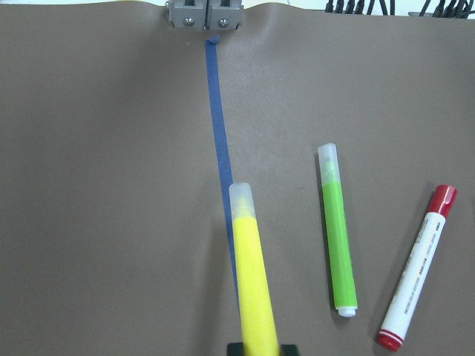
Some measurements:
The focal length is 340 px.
Q: A horizontal scan of the image sees the yellow pen located at column 260, row 335 before the green pen located at column 337, row 233. At which edge, left or right, does the scan finish?
A: right
Q: Suppose the frame were flipped horizontally; would the yellow pen located at column 260, row 335 then be leftward of the green pen located at column 337, row 233?
A: no
Q: Subtracting the camera distance of the green pen located at column 337, row 233 from that of the yellow pen located at column 260, row 335, is the result negative or positive?
A: negative
Q: Ranking the objects by how close they appear to the image's bottom edge, closest first, does the yellow pen located at column 260, row 335 rank above the green pen located at column 337, row 233?
A: yes
